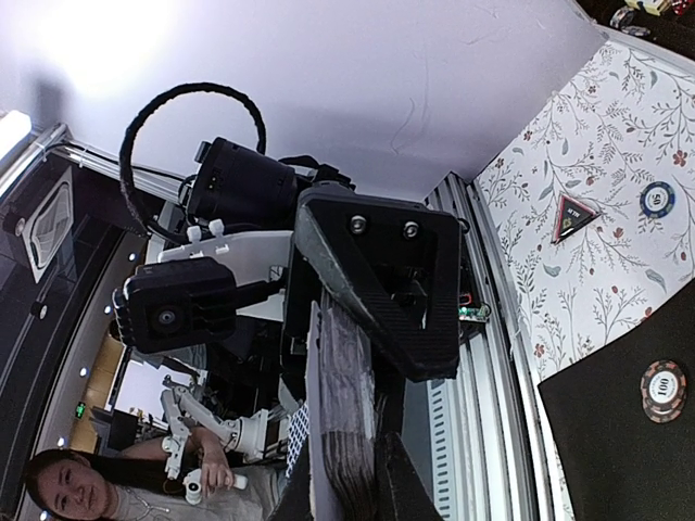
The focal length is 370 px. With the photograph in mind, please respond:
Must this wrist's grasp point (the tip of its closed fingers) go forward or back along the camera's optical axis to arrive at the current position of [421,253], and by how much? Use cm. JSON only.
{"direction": "forward", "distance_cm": 5.0}

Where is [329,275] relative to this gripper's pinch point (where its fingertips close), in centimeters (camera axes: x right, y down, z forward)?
(-0.8, -4.7, 2.6)

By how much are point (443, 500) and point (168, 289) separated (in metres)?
0.409

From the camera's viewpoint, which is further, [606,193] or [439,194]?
[439,194]

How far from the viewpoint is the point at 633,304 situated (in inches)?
10.58

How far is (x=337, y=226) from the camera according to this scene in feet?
0.418

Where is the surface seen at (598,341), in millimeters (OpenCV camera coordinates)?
(236, 78, 290)

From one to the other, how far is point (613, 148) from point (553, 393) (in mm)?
278

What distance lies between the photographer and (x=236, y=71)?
1.678ft

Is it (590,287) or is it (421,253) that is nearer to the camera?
(421,253)

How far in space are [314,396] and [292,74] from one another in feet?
1.776

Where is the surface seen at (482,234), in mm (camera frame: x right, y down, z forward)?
(190, -34, 506)

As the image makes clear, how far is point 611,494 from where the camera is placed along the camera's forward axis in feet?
0.682

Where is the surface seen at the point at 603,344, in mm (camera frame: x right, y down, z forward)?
(237, 80, 284)

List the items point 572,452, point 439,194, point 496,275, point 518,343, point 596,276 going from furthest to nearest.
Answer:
point 439,194 > point 496,275 > point 518,343 > point 596,276 > point 572,452

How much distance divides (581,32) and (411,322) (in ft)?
1.885

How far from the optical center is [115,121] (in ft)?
1.849

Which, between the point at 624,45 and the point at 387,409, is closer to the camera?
the point at 387,409

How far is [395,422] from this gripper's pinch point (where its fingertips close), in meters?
0.074

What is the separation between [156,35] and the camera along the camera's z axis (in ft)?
1.491

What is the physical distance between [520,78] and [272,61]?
1.270ft

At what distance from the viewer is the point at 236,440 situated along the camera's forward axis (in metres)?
0.931

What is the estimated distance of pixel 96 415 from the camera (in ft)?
8.405

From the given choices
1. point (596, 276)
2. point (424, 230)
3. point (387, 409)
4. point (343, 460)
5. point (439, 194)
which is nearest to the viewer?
point (343, 460)

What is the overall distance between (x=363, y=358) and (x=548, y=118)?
1.638 feet

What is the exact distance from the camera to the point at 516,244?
44.0cm

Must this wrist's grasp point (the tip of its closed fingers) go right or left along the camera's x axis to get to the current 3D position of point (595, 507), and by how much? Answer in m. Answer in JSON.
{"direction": "right", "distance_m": 0.204}
